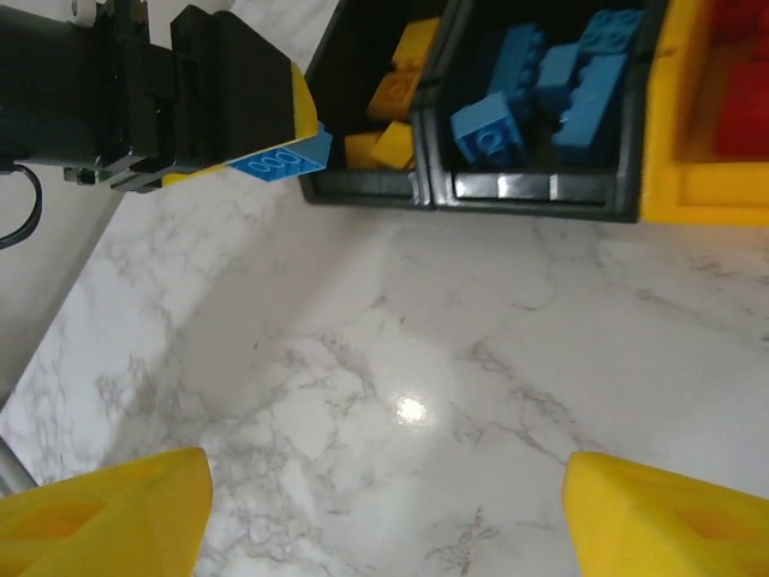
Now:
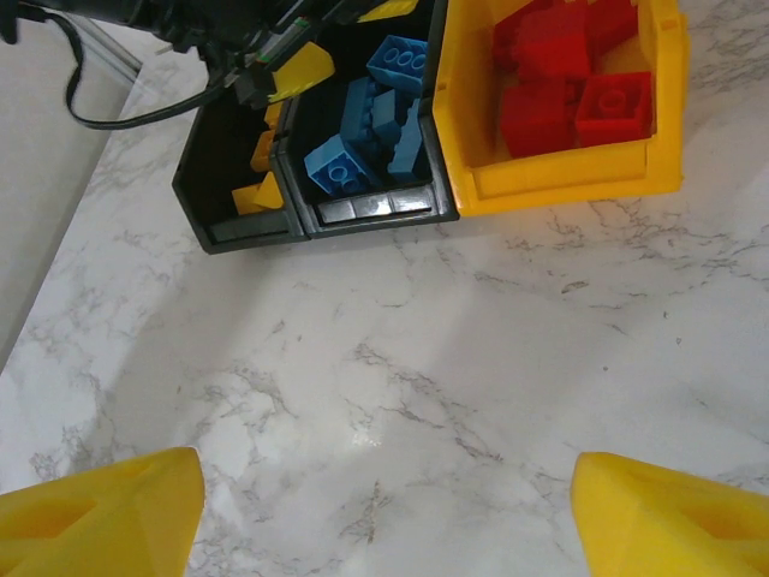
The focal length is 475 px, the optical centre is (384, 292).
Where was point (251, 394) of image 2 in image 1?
[338, 371]
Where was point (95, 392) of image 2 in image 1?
[166, 326]
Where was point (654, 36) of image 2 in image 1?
out of view
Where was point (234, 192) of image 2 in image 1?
[347, 139]
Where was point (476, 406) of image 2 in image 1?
[621, 453]
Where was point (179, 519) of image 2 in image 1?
on the gripper
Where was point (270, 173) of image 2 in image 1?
[400, 125]
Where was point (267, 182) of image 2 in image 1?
[389, 134]
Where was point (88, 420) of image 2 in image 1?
[155, 354]
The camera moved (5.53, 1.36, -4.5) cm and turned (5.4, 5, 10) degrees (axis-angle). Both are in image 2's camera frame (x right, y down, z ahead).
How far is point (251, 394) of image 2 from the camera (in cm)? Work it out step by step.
Same point in image 1: (338, 371)
Lens distortion: small
Without the rotation = (338, 371) rotated by (-5.4, -5, -10) degrees = (313, 430)
Shift in x = 313 - 251 = 62 px
Pixels from centre = 313 - 384 = -71 px
Depth = (focal length * move right - pixels from centre * move ahead) / shift = (475 * 5.53 - (-71) * (-4.5)) / 62 = (2626.75 - 319.5) / 62 = 2307.25 / 62 = 37.2 cm
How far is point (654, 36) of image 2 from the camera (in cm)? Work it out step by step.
Same point in image 1: out of view, so can't triangulate
Depth by eye: about 22.8 cm
